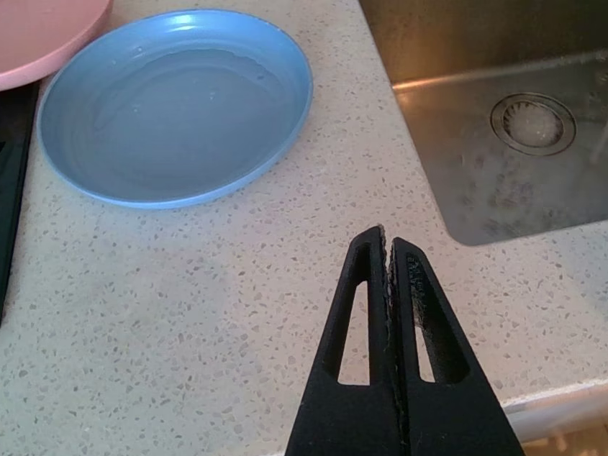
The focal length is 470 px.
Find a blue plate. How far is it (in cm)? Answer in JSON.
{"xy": [173, 108], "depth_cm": 38.0}
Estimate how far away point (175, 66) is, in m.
0.401
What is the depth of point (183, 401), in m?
0.275
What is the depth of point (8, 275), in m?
0.324
